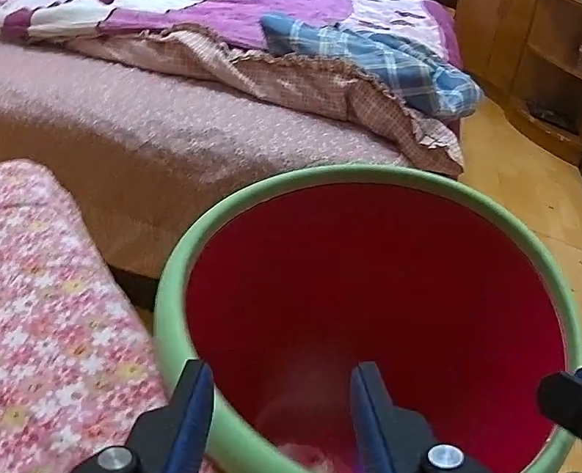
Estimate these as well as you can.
Prompt: Now determine: point [170, 332] or point [82, 263], which is farther from the camera?
Response: point [82, 263]

Prompt: If I'm looking through this camera, how far away is point [265, 226]? (Unit: centimeters)
Response: 30.1

Prompt: Distance of point [497, 78] from the lens? (Unit: centimeters)
Response: 236.5

Prompt: Tell me if point [386, 147] is farther away than point [548, 334]. (Y/N)
Response: Y

Prompt: How far off is point [467, 328] from whoever took this picture? (Unit: centimeters)
Response: 32.5

